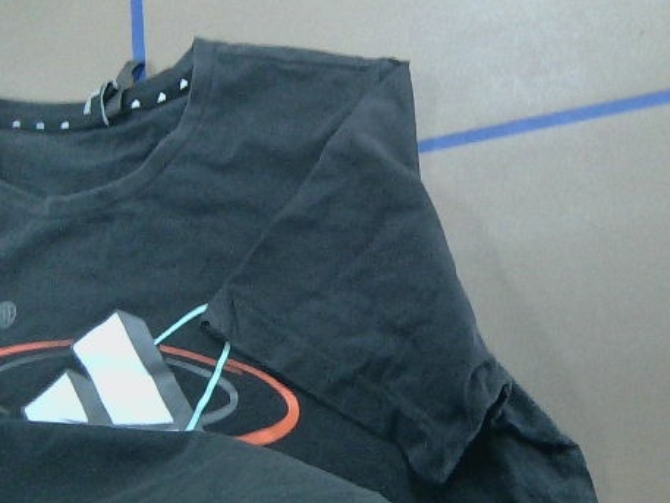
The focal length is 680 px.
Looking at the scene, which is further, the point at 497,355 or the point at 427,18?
the point at 427,18

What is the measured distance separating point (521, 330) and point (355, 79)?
0.695 feet

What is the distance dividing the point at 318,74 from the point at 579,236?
0.712ft

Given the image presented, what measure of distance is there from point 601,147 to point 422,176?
0.389ft

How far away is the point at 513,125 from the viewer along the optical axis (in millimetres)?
457

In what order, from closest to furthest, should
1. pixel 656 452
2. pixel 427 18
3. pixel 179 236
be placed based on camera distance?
pixel 656 452 → pixel 179 236 → pixel 427 18

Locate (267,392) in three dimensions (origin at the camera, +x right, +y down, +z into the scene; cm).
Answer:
(-4.2, 8.8, 42.5)

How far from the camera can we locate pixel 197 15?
543mm

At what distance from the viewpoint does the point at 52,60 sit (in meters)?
0.56

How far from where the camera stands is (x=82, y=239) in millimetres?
482

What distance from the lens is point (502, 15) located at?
48.8 cm

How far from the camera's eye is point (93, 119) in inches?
20.18

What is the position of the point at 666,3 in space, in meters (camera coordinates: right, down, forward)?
(0.231, -0.173, 0.465)

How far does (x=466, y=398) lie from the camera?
0.40 metres

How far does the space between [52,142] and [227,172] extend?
0.453ft

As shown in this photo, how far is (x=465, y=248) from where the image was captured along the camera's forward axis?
17.11 inches

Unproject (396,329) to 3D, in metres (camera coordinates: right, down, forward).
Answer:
(0.039, 0.049, 0.422)

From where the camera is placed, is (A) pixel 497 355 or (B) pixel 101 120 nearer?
(A) pixel 497 355

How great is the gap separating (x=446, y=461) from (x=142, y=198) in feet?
0.89

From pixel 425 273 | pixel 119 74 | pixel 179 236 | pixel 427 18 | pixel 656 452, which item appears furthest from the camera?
pixel 119 74

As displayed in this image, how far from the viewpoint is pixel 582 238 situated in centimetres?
42.0

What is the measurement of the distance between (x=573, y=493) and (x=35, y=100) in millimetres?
476

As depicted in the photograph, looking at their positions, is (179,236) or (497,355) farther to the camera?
(179,236)
